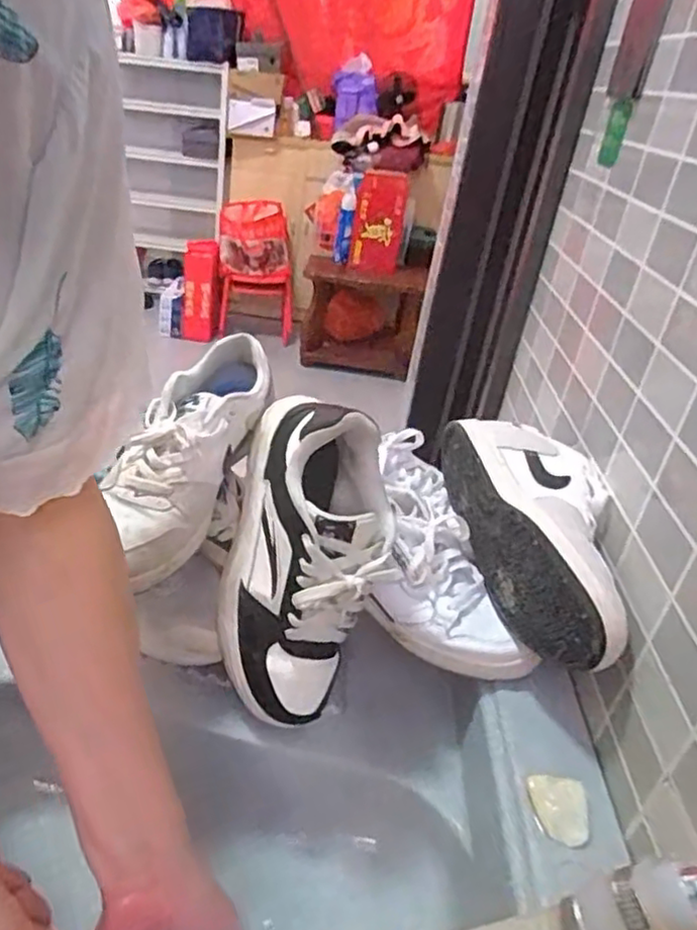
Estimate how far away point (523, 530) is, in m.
0.531
